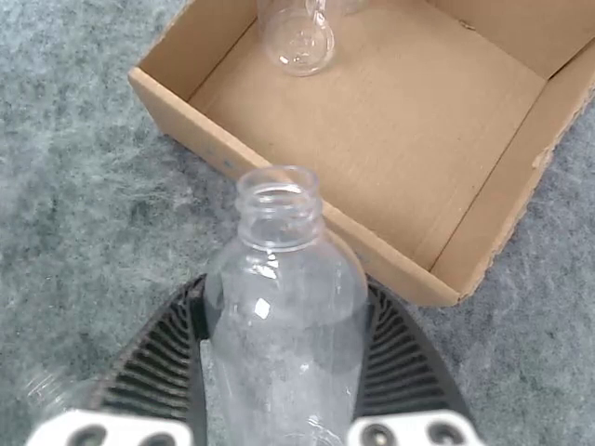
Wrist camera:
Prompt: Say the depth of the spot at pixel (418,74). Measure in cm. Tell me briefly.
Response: Looks like 23.9 cm.

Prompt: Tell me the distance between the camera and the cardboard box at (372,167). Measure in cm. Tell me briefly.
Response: That's 22.4 cm.

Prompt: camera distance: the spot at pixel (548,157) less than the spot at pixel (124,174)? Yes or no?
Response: yes

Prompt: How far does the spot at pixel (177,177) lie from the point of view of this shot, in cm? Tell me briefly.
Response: Approximately 21.6 cm.

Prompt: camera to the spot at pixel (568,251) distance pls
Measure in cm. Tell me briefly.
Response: 22.5 cm or so.

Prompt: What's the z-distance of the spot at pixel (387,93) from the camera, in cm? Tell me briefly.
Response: Estimated at 23.5 cm.

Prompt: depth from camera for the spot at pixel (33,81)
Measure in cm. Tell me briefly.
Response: 22.4 cm from the camera.

